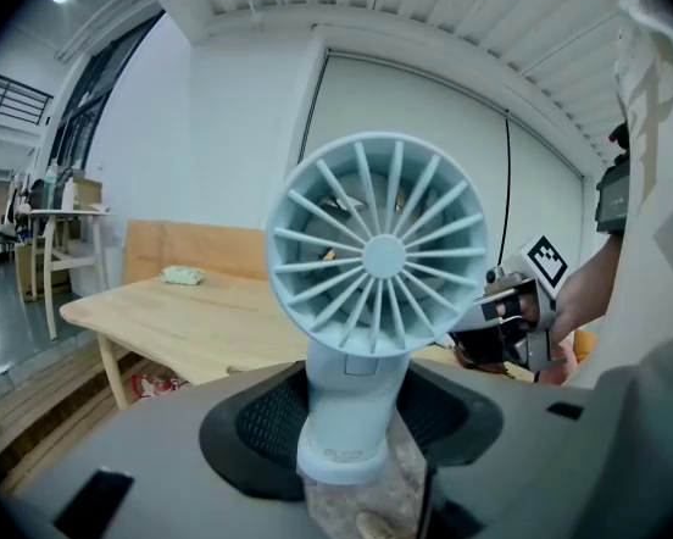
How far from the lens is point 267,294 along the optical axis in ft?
2.520

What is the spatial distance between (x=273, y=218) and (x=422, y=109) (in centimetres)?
180.7

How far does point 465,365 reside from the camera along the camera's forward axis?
0.378 metres

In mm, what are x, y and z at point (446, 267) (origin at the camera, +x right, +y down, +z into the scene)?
(42, -1, 63)

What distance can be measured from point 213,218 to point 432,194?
1.253 meters

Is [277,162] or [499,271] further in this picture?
[277,162]

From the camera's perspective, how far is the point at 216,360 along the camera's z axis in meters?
0.316

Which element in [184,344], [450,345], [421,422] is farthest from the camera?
[450,345]

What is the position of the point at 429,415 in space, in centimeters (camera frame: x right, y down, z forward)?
(3.8, 6.0, 5.8)

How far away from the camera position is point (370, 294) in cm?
6.5

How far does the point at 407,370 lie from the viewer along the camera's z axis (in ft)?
0.255

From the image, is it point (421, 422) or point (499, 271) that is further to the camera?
point (499, 271)

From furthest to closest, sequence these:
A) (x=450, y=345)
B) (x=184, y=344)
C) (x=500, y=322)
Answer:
(x=450, y=345) → (x=184, y=344) → (x=500, y=322)

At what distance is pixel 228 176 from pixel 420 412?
51.14 inches

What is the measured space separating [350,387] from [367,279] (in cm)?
5.0

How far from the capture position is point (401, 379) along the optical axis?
7.5 cm

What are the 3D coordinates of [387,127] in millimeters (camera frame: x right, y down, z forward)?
(364, -1071, 1151)

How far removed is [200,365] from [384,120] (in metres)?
1.685

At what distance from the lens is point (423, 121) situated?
113.5 centimetres

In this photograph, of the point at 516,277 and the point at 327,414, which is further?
the point at 516,277

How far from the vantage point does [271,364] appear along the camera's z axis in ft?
1.124

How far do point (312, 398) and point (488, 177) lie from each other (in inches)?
74.74

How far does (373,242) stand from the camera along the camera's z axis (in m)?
0.060
